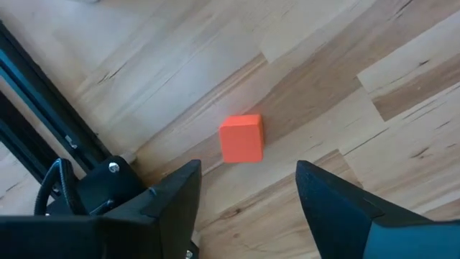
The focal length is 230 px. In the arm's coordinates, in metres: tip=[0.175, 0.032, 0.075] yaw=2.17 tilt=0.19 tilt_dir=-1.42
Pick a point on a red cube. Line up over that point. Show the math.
Red cube: at (241, 138)
Spot straight below the gripper: (260, 135)
Error right in the picture ≈ -0.013 m
Error up in the picture ≈ -0.003 m
Picture right, in the arm's axes = (cos(yaw), sin(yaw)) = (cos(2.17), sin(2.17)) = (-0.564, 0.826)
Picture up, in the arm's axes = (-sin(yaw), cos(yaw)) = (-0.826, -0.564)
Move = error right · picture right + error up · picture up = -0.013 · (-0.564, 0.826) + (-0.003) · (-0.826, -0.564) = (0.010, -0.009) m
New position = tip + move = (0.175, 0.032) + (0.010, -0.009) = (0.185, 0.023) m
Length of the move = √(0.010² + (-0.009)²) = 0.013 m
Lined up already (within 0.02 m)? 0.013 < 0.02, so yes
